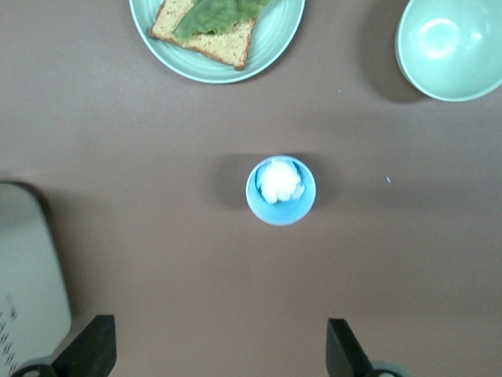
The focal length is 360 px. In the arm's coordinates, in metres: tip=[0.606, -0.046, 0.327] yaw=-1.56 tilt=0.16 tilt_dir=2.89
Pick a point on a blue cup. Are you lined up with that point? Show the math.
Blue cup: pixel (285, 212)
Where the gripper would land: (246, 189)
Error right in the picture ≈ 0.048 m
Error up in the picture ≈ -0.017 m
Picture right, in the arm's axes = (cos(yaw), sin(yaw)) = (cos(-1.56), sin(-1.56)) = (0.011, -1.000)
Picture up, in the arm's axes = (-sin(yaw), cos(yaw)) = (1.000, 0.011)
Move = error right × picture right + error up × picture up = 0.048 × (0.011, -1.000) + (-0.017) × (1.000, 0.011) = (-0.016, -0.048) m
Goal = tip + move = (0.606, -0.046) + (-0.016, -0.048) = (0.590, -0.094) m
Distance to move = √((-0.016)² + (-0.048)²) = 0.051 m
Lined up (within 0.02 m)? 0.051 ≥ 0.02, so no
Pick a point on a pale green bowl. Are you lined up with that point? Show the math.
Pale green bowl: pixel (465, 28)
Where the gripper would land: (246, 189)
Error right in the picture ≈ 0.255 m
Error up in the picture ≈ 0.190 m
Picture right, in the arm's axes = (cos(yaw), sin(yaw)) = (cos(-1.56), sin(-1.56)) = (0.011, -1.000)
Picture up, in the arm's axes = (-sin(yaw), cos(yaw)) = (1.000, 0.011)
Move = error right × picture right + error up × picture up = 0.255 × (0.011, -1.000) + 0.190 × (1.000, 0.011) = (0.193, -0.253) m
Goal = tip + move = (0.606, -0.046) + (0.193, -0.253) = (0.799, -0.299) m
Distance to move = √(0.193² + (-0.253)²) = 0.318 m
Lined up (within 0.02 m)? 0.318 ≥ 0.02, so no
